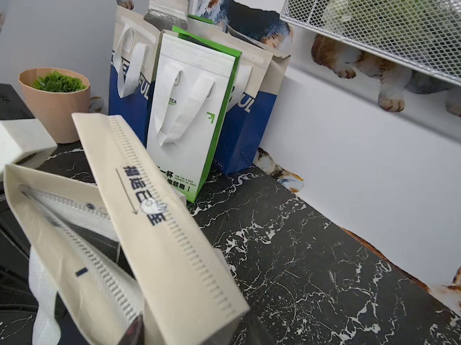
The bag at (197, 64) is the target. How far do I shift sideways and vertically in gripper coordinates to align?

left by 0.5 centimetres, up by 8.1 centimetres

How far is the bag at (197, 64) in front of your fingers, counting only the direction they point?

36.4 centimetres

